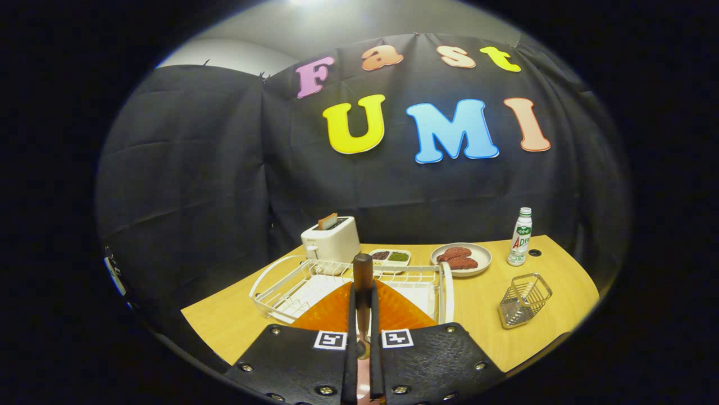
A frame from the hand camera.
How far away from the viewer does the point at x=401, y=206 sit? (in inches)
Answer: 31.2 inches.
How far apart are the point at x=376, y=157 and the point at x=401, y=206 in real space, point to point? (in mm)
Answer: 275 millimeters.
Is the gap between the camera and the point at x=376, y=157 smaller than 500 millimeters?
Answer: No.
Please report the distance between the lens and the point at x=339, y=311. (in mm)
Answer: 95 millimeters.
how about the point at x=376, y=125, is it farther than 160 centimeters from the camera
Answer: No.
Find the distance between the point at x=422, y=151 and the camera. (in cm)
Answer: 72.3 centimeters.
